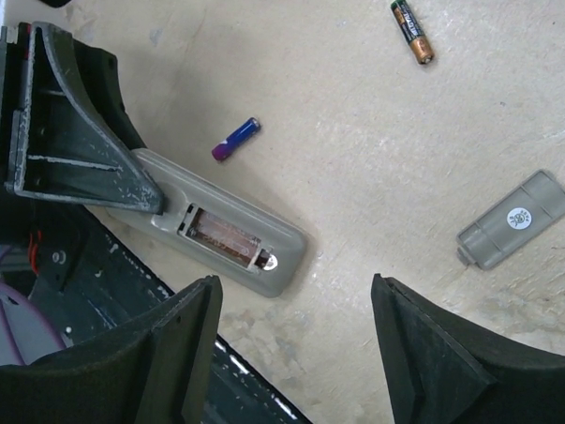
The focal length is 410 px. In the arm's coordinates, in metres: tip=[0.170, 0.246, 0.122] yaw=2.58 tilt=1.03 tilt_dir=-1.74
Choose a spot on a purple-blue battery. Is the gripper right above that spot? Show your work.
Purple-blue battery: at (220, 152)
Where the gripper would land: (395, 265)
Error right in the picture ≈ -0.129 m
Error up in the picture ≈ 0.081 m
Picture right, in the arm's axes = (cos(yaw), sin(yaw)) = (cos(2.58), sin(2.58)) = (-0.846, 0.533)
Picture up, in the arm's axes = (-sin(yaw), cos(yaw)) = (-0.533, -0.846)
Move = error right * picture right + error up * picture up = -0.129 * (-0.846, 0.533) + 0.081 * (-0.533, -0.846) = (0.066, -0.137) m
Target = tip + move = (0.170, 0.246) + (0.066, -0.137) = (0.236, 0.109) m
Length of the move = sqrt(0.066^2 + (-0.137)^2) = 0.152 m
Lined up (within 0.02 m)? 0.152 >= 0.02, so no
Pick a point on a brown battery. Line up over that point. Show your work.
Brown battery: at (403, 13)
Where the gripper would land: (395, 265)
Error right in the picture ≈ 0.012 m
Error up in the picture ≈ 0.147 m
Picture right, in the arm's axes = (cos(yaw), sin(yaw)) = (cos(2.58), sin(2.58)) = (-0.846, 0.533)
Picture up, in the arm's axes = (-sin(yaw), cos(yaw)) = (-0.533, -0.846)
Move = error right * picture right + error up * picture up = 0.012 * (-0.846, 0.533) + 0.147 * (-0.533, -0.846) = (-0.089, -0.118) m
Target = tip + move = (0.170, 0.246) + (-0.089, -0.118) = (0.081, 0.128) m
Length of the move = sqrt((-0.089)^2 + (-0.118)^2) = 0.148 m
Lined up before moving (within 0.02 m)? 0.148 >= 0.02, so no
